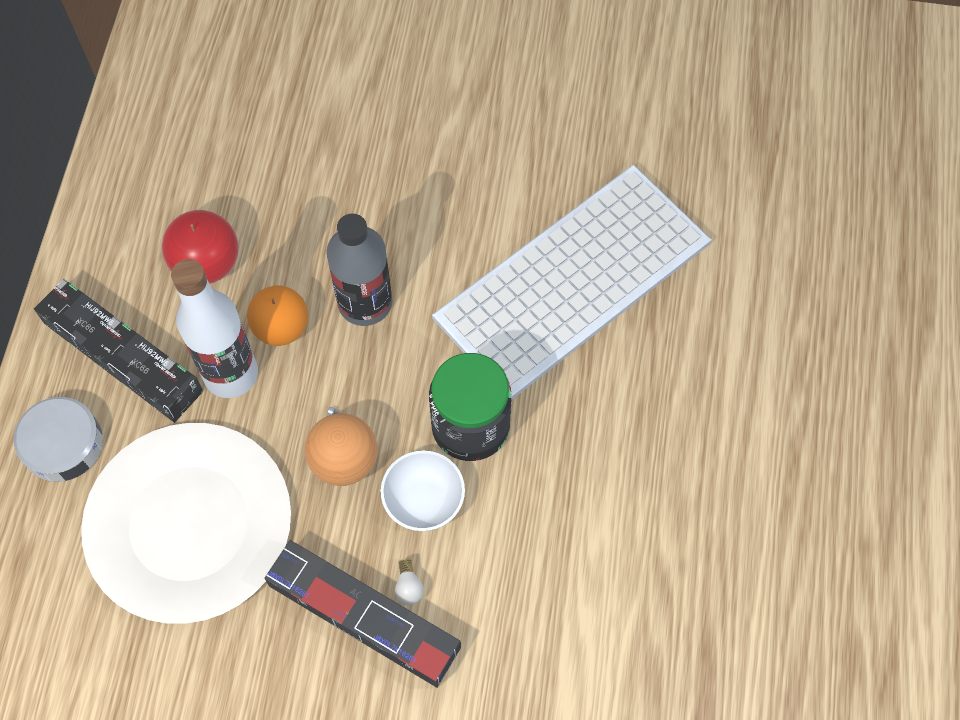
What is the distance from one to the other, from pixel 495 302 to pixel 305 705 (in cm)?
47.0

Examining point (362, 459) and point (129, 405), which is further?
point (129, 405)

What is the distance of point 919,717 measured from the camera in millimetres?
1272

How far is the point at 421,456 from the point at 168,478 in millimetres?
266

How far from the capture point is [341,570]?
4.241 ft

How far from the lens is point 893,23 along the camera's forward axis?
1610 mm

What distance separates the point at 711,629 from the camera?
1.306 meters

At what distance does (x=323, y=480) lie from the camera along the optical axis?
4.365 feet

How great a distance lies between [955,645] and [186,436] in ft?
2.662

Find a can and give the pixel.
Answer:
(58, 439)

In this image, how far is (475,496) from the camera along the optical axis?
1.362m

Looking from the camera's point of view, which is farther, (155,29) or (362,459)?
(155,29)

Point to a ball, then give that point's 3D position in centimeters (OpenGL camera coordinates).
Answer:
[341, 449], at (-13.8, -8.9, -130.6)

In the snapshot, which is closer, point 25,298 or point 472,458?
point 472,458

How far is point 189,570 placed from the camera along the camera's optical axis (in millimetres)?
1325

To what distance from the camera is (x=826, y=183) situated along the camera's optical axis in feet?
4.977

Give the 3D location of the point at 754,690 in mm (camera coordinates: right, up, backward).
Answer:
(269, -324, -1282)

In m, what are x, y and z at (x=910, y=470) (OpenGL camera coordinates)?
(0.453, -0.116, -1.375)

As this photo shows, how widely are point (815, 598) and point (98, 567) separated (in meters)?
0.724
